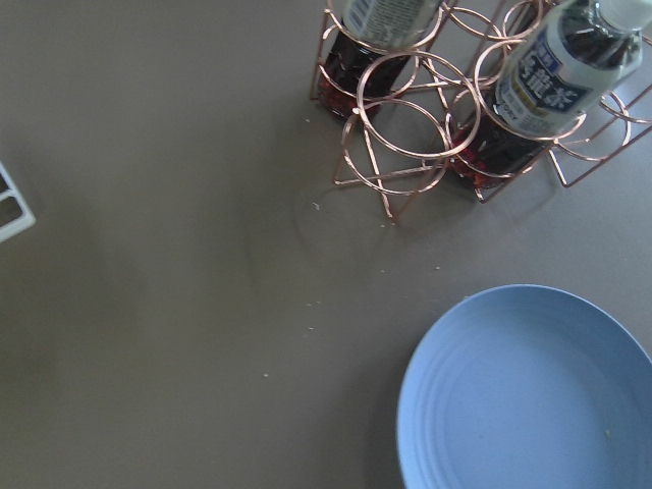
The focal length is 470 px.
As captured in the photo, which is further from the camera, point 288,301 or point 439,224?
point 439,224

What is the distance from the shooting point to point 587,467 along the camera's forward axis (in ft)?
1.207

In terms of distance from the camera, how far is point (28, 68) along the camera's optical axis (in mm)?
413

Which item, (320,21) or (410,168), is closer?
(410,168)

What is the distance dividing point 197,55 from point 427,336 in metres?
0.326

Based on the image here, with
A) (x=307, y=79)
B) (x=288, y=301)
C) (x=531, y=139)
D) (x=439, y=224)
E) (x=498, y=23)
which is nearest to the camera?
(x=531, y=139)

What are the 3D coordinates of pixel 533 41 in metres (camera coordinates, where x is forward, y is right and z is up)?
(0.290, 0.127, 0.126)

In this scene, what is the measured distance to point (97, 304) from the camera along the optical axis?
0.359 meters

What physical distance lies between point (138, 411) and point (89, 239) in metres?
0.138

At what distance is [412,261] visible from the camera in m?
0.408

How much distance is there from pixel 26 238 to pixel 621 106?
57.4 centimetres

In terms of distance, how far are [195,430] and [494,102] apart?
318 mm

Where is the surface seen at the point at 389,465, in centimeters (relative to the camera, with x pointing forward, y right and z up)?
(35.3, 4.7, -16.2)

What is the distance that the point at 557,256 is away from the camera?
1.413ft

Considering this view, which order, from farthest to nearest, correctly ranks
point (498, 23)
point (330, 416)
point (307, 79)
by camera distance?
point (498, 23) → point (307, 79) → point (330, 416)

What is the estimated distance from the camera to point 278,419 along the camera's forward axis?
35.1 centimetres

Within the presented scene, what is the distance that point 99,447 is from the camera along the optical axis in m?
0.328

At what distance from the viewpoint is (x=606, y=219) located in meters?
0.450

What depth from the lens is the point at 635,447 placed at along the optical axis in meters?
0.370

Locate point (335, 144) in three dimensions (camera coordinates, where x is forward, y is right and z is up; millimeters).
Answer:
(433, 8, 94)

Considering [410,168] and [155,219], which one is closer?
[155,219]

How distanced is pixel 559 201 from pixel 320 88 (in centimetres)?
24.8

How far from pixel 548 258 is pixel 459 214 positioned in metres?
0.089
